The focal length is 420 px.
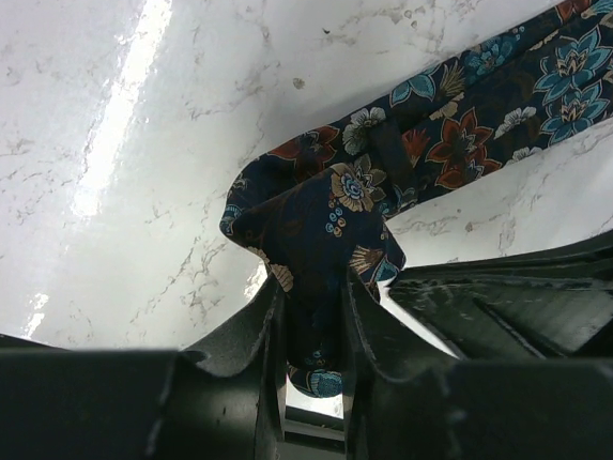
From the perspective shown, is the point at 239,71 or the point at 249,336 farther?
the point at 239,71

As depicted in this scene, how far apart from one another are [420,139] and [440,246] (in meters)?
0.076

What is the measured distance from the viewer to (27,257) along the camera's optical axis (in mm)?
211

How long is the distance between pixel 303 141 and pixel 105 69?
91 millimetres

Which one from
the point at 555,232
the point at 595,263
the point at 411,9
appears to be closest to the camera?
the point at 595,263

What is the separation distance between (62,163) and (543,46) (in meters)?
0.241

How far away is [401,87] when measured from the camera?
0.667 feet

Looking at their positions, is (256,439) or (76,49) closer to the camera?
(256,439)

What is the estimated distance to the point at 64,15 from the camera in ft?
0.563

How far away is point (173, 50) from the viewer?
0.604 feet

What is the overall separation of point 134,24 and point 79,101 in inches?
1.64

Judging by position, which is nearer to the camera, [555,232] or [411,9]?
[411,9]

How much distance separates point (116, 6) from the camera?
0.173 metres

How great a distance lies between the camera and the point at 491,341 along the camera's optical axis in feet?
0.527

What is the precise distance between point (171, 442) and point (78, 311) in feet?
0.698

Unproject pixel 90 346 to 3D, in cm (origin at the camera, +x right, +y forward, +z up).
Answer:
(-12.2, 23.9, -6.5)

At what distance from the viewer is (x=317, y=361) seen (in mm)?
129

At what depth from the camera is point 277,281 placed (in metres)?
0.126

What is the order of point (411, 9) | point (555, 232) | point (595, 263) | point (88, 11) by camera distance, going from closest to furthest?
point (595, 263)
point (88, 11)
point (411, 9)
point (555, 232)

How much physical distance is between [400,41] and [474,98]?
4.8 cm

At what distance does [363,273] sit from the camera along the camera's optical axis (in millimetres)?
137

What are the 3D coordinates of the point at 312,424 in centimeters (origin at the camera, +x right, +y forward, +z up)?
(0.5, 29.9, -13.8)

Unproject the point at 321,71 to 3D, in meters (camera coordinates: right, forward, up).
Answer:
(0.007, 0.199, 0.076)
